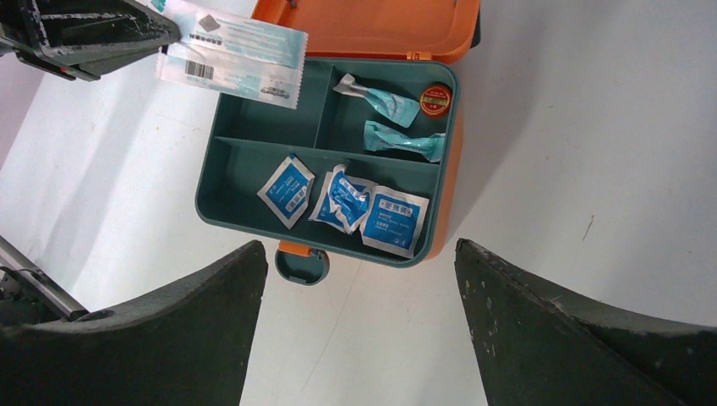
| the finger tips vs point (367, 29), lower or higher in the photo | Lower. |
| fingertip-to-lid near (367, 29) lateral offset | 0.6 cm to the right. |
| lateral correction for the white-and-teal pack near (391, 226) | 2.4 cm to the right. |
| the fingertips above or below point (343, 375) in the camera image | Above. |
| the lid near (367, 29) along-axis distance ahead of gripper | 25.9 cm. |
